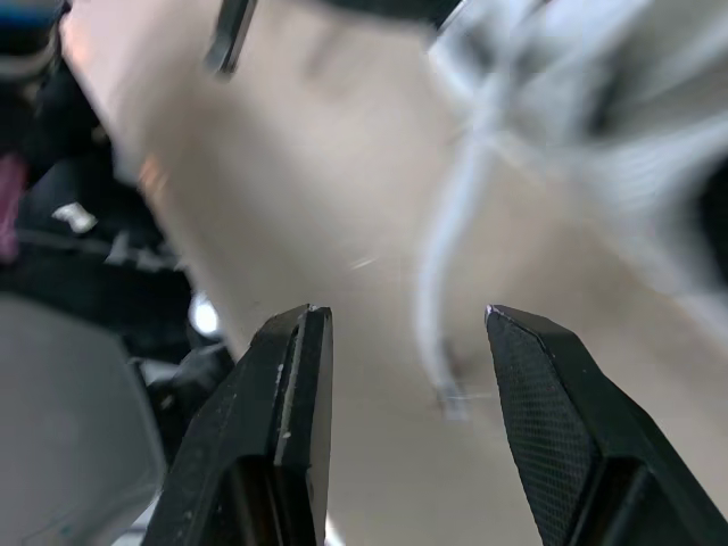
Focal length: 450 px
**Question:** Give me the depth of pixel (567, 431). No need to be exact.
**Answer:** Estimated at 0.06m.

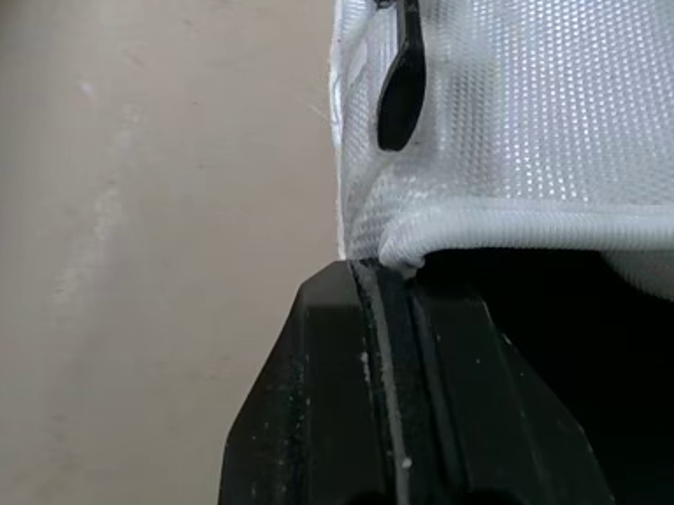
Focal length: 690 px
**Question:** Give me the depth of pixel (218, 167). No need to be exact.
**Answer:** Estimated at 0.13m.

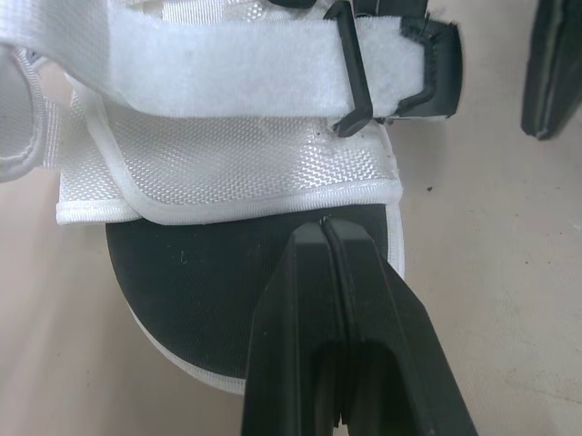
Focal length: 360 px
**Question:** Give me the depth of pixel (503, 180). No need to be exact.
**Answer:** Estimated at 0.11m.

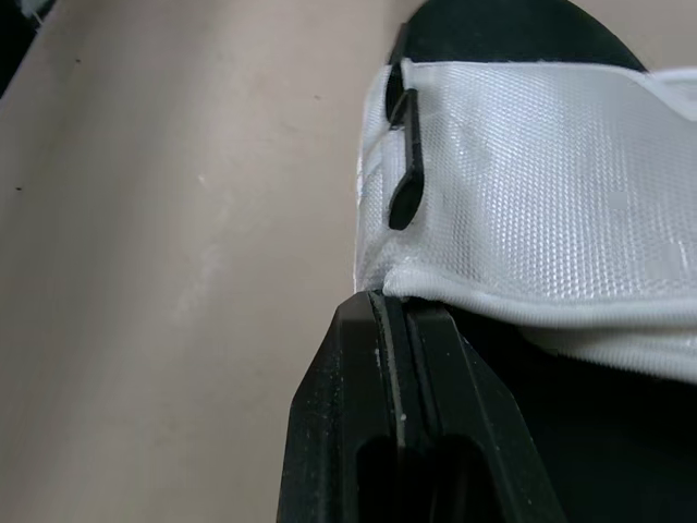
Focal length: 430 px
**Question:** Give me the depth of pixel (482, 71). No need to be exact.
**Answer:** Estimated at 0.12m.

